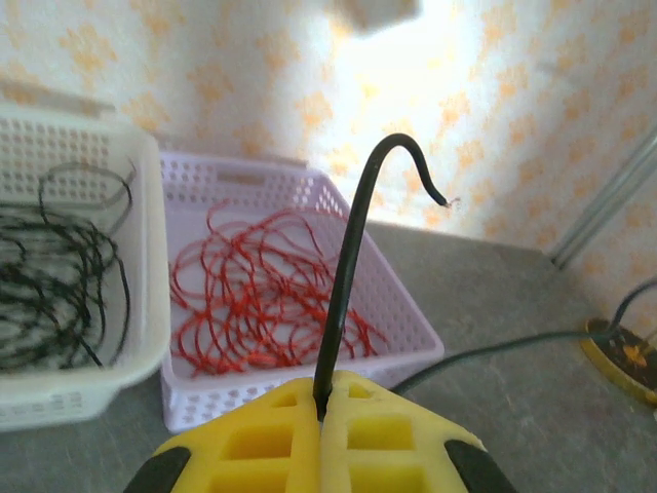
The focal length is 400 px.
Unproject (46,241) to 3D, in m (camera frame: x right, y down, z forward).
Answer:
(-0.287, -0.006, 0.415)

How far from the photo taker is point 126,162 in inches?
18.61

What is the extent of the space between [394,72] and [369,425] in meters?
0.574

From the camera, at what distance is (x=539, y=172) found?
0.737m

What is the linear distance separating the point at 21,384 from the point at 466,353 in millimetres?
460

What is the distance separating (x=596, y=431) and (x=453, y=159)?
0.435 m

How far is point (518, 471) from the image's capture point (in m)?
0.404

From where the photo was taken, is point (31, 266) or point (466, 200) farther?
point (466, 200)

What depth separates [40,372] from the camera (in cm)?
31.7

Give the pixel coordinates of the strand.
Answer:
[349,267]

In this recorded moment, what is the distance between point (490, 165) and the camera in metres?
0.705

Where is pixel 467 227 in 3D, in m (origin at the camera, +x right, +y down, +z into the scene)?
(0.281, -0.039, 0.787)

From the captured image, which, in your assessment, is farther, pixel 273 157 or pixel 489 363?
pixel 273 157

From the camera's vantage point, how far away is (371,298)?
0.481 meters

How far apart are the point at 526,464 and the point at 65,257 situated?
51.8cm

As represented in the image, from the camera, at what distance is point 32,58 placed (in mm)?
463

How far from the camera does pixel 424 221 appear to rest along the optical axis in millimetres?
752

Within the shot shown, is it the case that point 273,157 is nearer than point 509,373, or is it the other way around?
point 509,373
